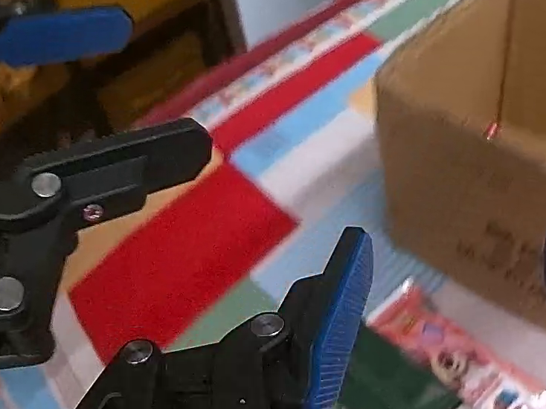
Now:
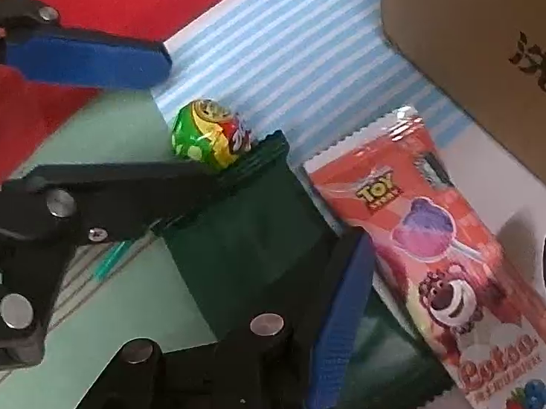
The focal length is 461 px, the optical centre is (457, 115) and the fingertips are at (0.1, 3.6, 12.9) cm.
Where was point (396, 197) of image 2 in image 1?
[415, 322]
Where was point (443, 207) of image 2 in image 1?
[440, 323]
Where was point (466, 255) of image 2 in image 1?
[456, 341]
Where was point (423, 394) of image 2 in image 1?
out of view
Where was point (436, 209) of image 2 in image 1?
[436, 324]
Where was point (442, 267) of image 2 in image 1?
[445, 349]
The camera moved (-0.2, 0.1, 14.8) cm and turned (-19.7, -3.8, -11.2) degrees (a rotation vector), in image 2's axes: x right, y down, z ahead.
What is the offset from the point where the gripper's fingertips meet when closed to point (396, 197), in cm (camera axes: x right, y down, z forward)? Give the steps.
In image 1: (415, 322)
Lens distortion: too large to triangulate
Depth by eye ≈ 13.1 cm
Right of the camera = (x - centre x) * depth / focal length = (396 - 457) * 13.1 / 461 = -1.7 cm
Down from the camera = (y - centre y) * depth / focal length = (197 - 115) * 13.1 / 461 = 2.3 cm
Offset = (right, down, depth) - fingertips = (-1.7, 2.3, 13.1) - (0.1, 3.6, 12.9) = (-1.8, -1.3, 0.2) cm
Between the fingers? maybe
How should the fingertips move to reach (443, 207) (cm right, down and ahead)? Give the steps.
In image 1: (440, 323)
Lens distortion: too large to triangulate
Depth by eye ≈ 13.1 cm
Right of the camera = (x - centre x) * depth / focal length = (443 - 457) * 13.1 / 461 = -0.4 cm
Down from the camera = (y - centre y) * depth / focal length = (207 - 115) * 13.1 / 461 = 2.6 cm
Offset = (right, down, depth) - fingertips = (-0.4, 2.6, 13.1) - (0.1, 3.6, 12.9) = (-0.5, -1.0, 0.2) cm
Between the fingers? yes
